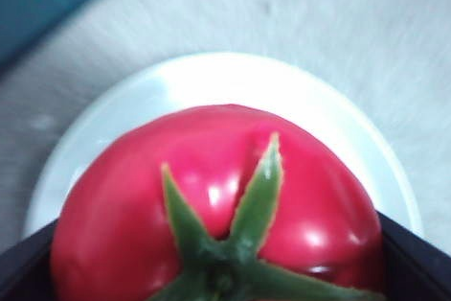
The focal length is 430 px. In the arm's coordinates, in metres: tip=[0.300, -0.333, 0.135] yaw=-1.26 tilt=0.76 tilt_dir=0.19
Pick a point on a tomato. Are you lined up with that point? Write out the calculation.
Tomato: pixel (218, 228)
Spot straight below the gripper: (225, 218)
Error right in the picture ≈ -0.006 m
Error up in the picture ≈ -0.008 m
Picture right, in the arm's axes = (cos(yaw), sin(yaw)) = (cos(-1.26), sin(-1.26)) = (0.306, -0.952)
Picture up, in the arm's axes = (-sin(yaw), cos(yaw)) = (0.952, 0.306)
Move = error right × picture right + error up × picture up = -0.006 × (0.306, -0.952) + (-0.008) × (0.952, 0.306) = (-0.009, 0.003) m
New position = tip + move = (0.300, -0.333) + (-0.009, 0.003) = (0.291, -0.330) m
Distance to move = √((-0.009)² + 0.003²) = 0.009 m
Lined up (within 0.02 m)? 0.009 < 0.02, so yes
